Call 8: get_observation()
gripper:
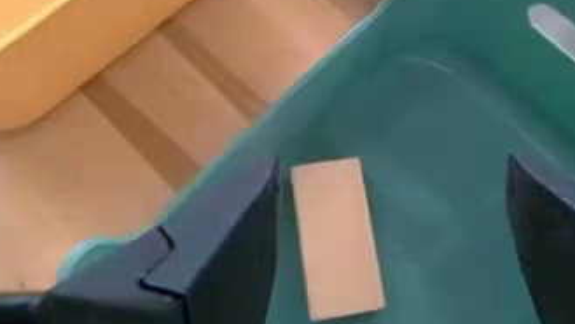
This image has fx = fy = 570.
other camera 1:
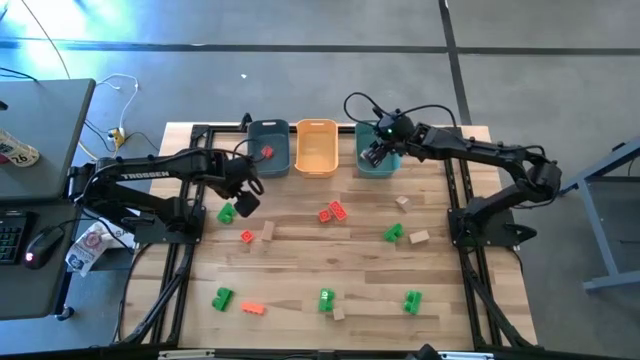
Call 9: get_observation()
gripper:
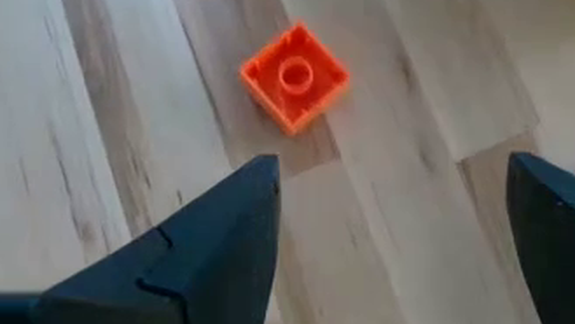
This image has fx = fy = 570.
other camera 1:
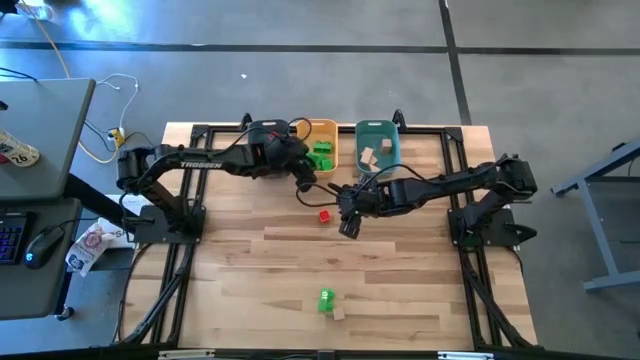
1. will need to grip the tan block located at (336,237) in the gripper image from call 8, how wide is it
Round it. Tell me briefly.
3cm wide.
